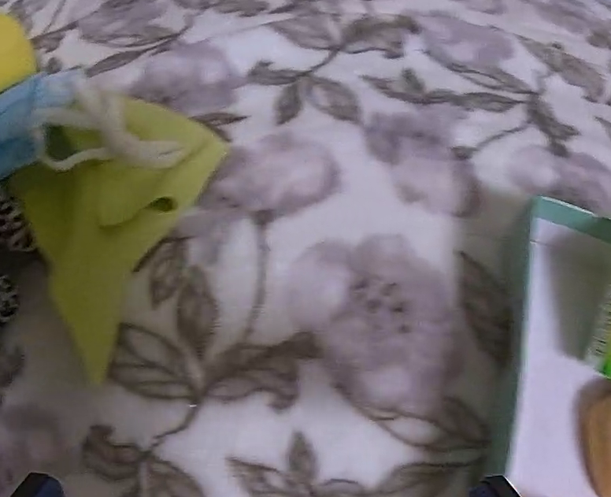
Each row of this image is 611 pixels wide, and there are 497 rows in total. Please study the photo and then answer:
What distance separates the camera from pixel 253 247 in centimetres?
19.6

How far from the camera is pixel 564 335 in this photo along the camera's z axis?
0.18 metres

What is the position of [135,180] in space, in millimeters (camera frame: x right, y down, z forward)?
(-61, -26, 169)

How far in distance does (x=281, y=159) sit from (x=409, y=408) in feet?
0.39

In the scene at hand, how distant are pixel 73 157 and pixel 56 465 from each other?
0.12 metres

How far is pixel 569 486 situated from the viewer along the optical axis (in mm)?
152

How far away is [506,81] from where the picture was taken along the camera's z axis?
0.25m

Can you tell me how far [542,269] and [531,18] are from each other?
20.5 cm

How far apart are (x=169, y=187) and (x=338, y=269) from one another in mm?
74

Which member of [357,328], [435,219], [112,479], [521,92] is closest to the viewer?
[112,479]

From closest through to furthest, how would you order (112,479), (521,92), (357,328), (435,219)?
(112,479) → (357,328) → (435,219) → (521,92)

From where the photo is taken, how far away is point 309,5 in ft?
0.90

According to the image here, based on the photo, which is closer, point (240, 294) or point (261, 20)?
point (240, 294)

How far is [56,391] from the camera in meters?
0.17

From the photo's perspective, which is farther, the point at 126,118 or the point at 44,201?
the point at 126,118

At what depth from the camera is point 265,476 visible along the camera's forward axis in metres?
0.15

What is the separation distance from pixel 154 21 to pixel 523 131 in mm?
220

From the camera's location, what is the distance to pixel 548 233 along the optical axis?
0.630ft

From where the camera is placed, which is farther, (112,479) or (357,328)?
(357,328)

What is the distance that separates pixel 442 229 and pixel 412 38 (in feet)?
0.40

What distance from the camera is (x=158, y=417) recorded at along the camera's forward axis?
16.2 centimetres

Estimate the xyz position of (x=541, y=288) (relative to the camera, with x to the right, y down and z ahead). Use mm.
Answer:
(101, 13, 189)

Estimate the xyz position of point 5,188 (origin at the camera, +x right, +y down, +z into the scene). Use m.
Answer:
(-0.117, -0.029, 0.165)
